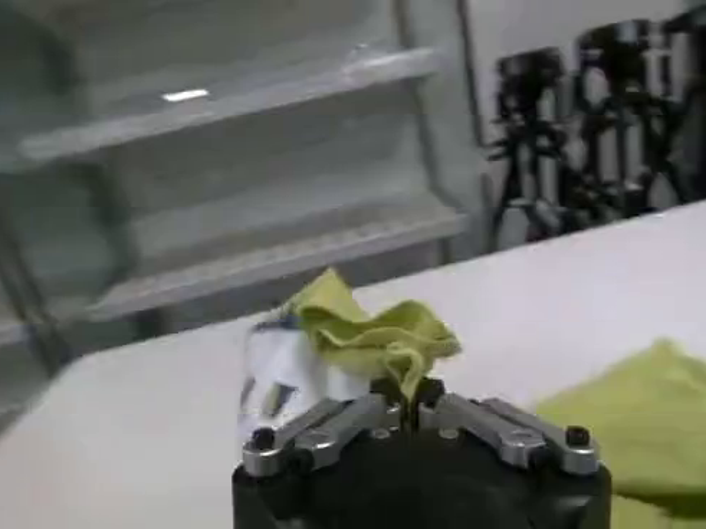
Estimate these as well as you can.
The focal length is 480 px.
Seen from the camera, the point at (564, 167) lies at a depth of 1100 millimeters.
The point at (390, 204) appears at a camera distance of 1345 millimeters.
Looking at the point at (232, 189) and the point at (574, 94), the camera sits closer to the point at (574, 94).
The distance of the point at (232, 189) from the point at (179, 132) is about 205 millimeters.
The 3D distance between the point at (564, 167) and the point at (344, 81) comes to 549 millimeters.
